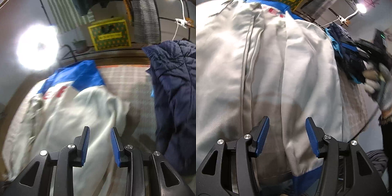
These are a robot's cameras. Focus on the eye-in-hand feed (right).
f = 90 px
What depth does the camera see the point at (353,70) at?
approx. 35.5 cm
Depth of the point at (341,35) from the viewer?
approx. 33.9 cm
depth of the large pale grey jacket at (229,72)
approx. 9.4 cm
Say the depth of the point at (350,64).
approx. 32.4 cm
From this vantage point, how far off is the point at (275,57)?
approx. 16.4 cm
